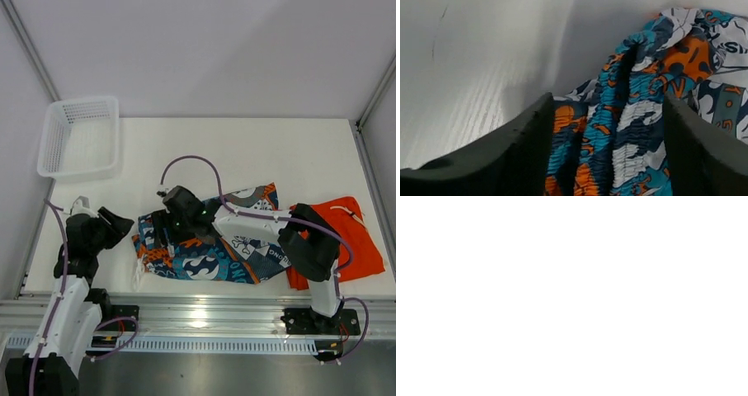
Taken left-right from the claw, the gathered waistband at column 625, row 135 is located 1.0 centimetres to the right.
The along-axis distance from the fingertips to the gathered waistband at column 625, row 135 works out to 0.6 centimetres.
